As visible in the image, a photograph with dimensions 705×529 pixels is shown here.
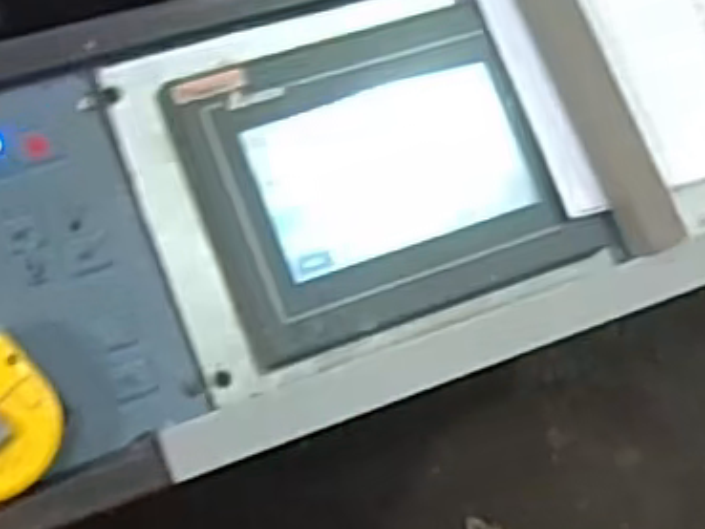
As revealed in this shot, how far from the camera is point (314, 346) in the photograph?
58.3 centimetres

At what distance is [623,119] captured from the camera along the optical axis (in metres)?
0.668

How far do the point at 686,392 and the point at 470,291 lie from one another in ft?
3.991

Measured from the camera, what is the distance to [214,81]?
0.590m

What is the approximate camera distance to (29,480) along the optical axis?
502mm

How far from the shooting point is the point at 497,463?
5.357 feet

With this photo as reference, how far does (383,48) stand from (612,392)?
1.168 m

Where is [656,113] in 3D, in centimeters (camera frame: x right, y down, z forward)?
(17.5, -8.8, 69.0)

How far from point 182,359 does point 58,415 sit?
7.4cm

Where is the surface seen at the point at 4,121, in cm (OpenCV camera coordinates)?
(-17.9, -7.4, 55.8)

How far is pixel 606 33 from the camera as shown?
0.686m

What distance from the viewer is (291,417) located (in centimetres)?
57.4

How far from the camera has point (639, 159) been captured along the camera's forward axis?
66.2 cm

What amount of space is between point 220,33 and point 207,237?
0.119m

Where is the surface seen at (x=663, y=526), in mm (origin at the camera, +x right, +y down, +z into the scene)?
(427, 367, 1645)

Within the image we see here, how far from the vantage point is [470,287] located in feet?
2.020
